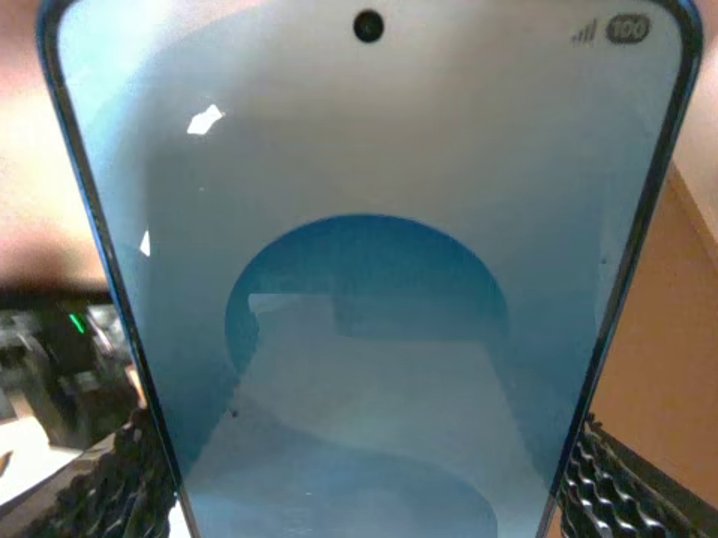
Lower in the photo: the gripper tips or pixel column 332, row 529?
Pixel column 332, row 529.
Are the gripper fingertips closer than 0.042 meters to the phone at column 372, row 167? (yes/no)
No.
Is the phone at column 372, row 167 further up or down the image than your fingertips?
Up.
